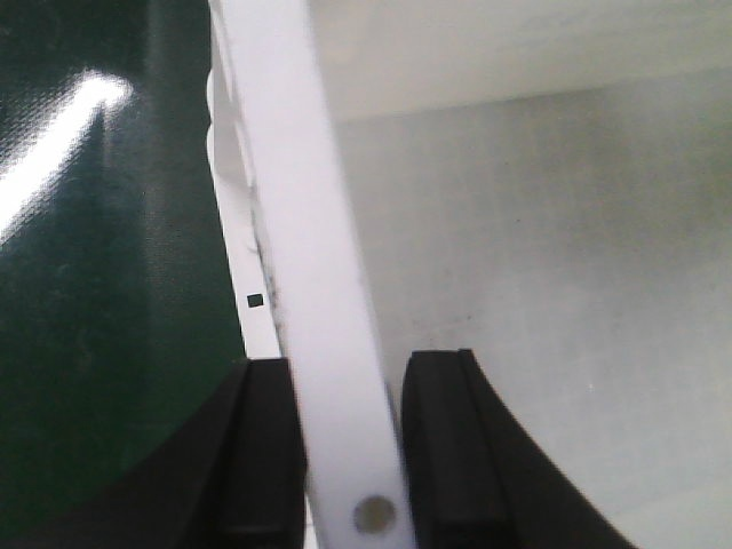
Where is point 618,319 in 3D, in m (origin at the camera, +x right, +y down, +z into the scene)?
(0.163, 0.042, 0.346)

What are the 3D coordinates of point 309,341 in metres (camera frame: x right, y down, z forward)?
(-0.007, 0.015, 0.092)

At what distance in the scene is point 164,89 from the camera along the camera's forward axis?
0.392 metres

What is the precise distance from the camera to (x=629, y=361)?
1.129 ft

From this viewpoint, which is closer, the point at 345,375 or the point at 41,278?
the point at 345,375

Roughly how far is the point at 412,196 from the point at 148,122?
0.189 m

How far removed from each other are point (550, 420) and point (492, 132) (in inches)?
6.84

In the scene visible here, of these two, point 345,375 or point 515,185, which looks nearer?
point 345,375

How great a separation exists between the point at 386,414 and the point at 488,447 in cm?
1.7

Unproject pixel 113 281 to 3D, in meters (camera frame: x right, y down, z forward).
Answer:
(-0.149, 0.019, 0.356)

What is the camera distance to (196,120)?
39.0 cm

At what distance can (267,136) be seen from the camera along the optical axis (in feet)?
0.321

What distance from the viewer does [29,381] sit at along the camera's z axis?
333 mm

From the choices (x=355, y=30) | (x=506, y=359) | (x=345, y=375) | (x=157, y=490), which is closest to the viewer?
(x=157, y=490)

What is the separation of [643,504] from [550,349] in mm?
107

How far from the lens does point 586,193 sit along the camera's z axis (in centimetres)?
35.2

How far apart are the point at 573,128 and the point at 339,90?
0.549 ft

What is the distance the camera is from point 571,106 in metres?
0.356

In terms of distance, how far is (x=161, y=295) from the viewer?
35.9 cm

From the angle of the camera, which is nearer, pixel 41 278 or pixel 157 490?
pixel 157 490

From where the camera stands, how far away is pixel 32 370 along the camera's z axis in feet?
1.099

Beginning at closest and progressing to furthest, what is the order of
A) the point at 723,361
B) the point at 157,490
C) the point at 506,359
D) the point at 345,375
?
the point at 157,490 < the point at 345,375 < the point at 506,359 < the point at 723,361

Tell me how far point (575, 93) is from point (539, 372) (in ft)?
0.574
